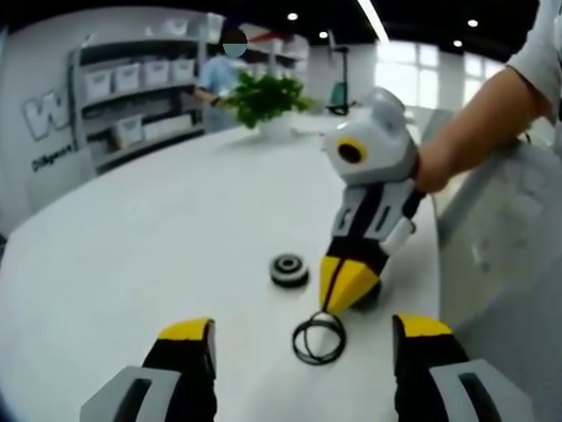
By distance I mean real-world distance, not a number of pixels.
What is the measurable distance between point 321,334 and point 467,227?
0.27m

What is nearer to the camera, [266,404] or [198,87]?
[266,404]

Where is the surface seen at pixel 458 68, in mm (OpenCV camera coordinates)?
(3678, -3111, 2995)

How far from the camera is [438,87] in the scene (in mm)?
3450

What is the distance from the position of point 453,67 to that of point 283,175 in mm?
5331

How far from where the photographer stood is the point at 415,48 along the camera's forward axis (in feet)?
11.01

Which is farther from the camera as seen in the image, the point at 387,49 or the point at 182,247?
the point at 387,49

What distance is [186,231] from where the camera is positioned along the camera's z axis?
34.6cm

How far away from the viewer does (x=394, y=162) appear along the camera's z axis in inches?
6.68

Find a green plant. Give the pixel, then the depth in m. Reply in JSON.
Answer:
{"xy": [262, 98], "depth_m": 0.796}

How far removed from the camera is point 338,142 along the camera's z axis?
0.619 ft

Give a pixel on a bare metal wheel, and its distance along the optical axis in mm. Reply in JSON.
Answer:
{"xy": [289, 270], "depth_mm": 233}

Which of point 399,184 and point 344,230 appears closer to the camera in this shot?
point 399,184

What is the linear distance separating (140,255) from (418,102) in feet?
17.55

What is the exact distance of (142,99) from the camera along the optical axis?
2074 millimetres

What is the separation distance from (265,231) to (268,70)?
367.8 cm

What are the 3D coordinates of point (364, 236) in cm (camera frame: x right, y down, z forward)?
(6.9, 2.1, 18.0)

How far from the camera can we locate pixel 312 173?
1.782ft

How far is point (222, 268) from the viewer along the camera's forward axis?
268 millimetres
